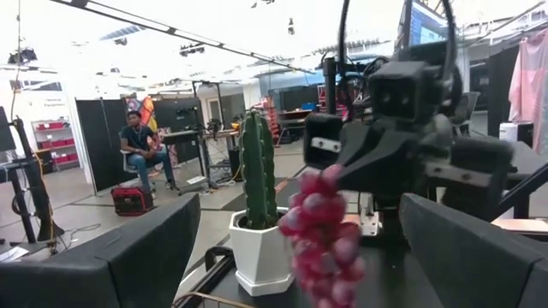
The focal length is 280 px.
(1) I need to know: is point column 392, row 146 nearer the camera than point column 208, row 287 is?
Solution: yes
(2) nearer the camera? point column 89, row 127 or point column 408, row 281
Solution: Point column 408, row 281 is nearer the lens.
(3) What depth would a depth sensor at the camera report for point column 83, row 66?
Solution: Depth: 469.7 centimeters.
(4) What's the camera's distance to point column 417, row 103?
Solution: Roughly 24.0 centimeters.
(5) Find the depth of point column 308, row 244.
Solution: Its depth is about 19.2 centimeters.
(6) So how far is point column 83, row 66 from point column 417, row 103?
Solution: Looks like 581.6 centimeters.
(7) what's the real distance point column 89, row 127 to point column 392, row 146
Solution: I get 520.5 centimeters.
